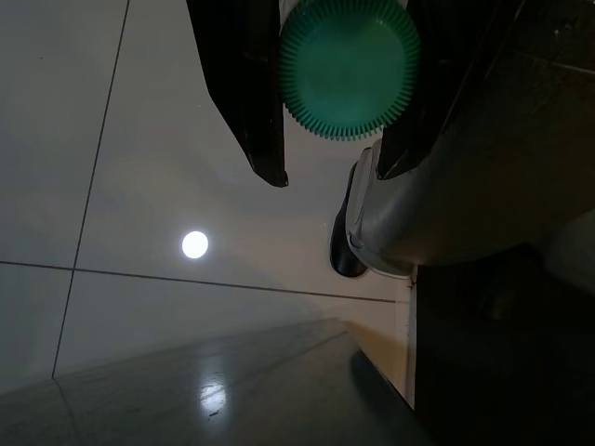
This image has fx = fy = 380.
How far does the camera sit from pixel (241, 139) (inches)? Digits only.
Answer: 4
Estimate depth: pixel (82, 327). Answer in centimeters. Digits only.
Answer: 61
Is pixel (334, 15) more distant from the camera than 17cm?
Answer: no
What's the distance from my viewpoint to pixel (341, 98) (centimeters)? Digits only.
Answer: 8
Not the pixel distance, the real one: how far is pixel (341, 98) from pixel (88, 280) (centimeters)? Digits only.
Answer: 65
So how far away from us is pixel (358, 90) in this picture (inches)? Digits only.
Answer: 3
